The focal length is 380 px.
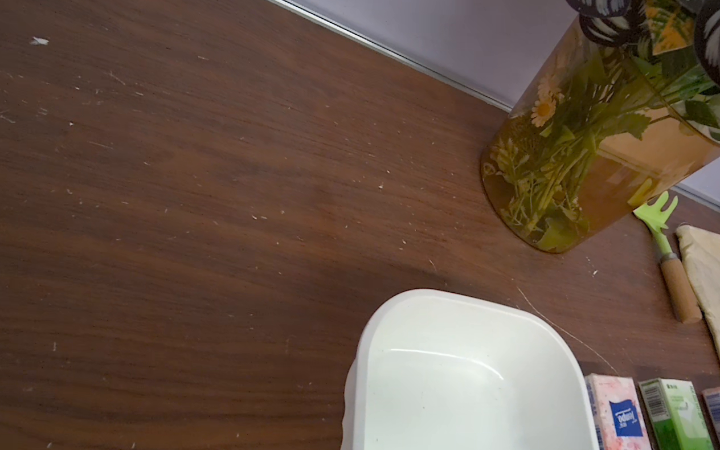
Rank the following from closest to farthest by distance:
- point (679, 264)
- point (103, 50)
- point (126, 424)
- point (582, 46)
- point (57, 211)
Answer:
1. point (126, 424)
2. point (57, 211)
3. point (582, 46)
4. point (103, 50)
5. point (679, 264)

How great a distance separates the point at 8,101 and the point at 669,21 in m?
0.373

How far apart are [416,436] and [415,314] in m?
0.082

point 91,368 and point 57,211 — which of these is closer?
point 91,368

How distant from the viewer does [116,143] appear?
291 millimetres

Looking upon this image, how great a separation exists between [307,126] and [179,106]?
0.308ft

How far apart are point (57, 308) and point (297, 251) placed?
0.132 meters

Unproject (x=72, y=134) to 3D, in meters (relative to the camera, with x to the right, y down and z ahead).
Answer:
(-0.175, -0.049, 0.284)

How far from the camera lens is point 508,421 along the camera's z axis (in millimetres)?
265

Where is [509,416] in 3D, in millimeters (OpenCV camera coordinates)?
(117, 139, 266)

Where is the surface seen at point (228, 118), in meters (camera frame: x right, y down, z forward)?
(-0.097, -0.072, 0.333)

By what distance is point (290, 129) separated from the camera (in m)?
0.350

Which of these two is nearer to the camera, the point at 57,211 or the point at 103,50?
the point at 57,211

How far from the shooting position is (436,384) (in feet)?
0.866

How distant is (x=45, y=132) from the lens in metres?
0.280

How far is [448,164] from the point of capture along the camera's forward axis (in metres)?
0.400

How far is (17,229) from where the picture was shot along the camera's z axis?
0.243 metres

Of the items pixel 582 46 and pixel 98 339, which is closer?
pixel 98 339

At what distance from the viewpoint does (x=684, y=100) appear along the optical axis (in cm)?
23.7

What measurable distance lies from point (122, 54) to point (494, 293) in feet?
1.105

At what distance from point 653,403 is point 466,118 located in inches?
13.55

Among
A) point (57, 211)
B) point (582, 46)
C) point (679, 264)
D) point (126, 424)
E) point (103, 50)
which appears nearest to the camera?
point (126, 424)

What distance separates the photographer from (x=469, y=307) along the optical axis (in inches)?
9.20
